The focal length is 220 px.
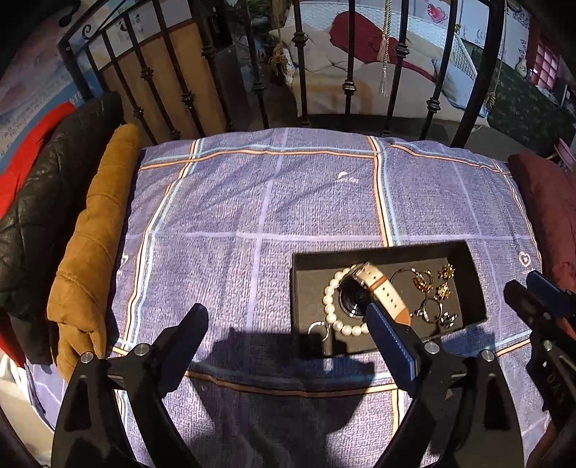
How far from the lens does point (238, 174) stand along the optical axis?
11.91 inches

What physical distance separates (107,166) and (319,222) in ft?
1.14

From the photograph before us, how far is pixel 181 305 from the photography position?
212 millimetres

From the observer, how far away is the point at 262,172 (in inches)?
11.91

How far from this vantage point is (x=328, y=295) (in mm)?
209

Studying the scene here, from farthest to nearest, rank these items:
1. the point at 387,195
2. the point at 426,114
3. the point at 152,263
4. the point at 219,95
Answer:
the point at 426,114 > the point at 219,95 > the point at 387,195 > the point at 152,263

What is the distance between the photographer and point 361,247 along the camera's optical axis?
24.0cm

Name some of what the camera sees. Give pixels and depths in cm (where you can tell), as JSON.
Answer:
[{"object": "checked bed cover", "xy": [251, 201], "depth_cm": 27.5}, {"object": "watch", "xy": [381, 288], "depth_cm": 15.8}, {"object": "pearl bracelet", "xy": [329, 300]}, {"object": "shallow black box", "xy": [387, 253], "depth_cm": 20.3}]

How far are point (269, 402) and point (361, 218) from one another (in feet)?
0.74

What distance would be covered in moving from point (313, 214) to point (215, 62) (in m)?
0.49

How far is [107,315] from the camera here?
8.12 inches

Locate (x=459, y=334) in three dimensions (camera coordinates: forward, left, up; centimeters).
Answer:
(17.5, -19.2, -10.3)

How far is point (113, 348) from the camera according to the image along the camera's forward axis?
0.18 metres

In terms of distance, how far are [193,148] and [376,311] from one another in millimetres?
381

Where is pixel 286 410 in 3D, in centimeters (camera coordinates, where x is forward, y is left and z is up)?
(15.8, 0.1, -15.1)

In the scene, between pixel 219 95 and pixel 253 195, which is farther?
pixel 219 95

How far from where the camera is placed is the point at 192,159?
336mm

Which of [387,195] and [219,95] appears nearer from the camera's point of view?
[387,195]
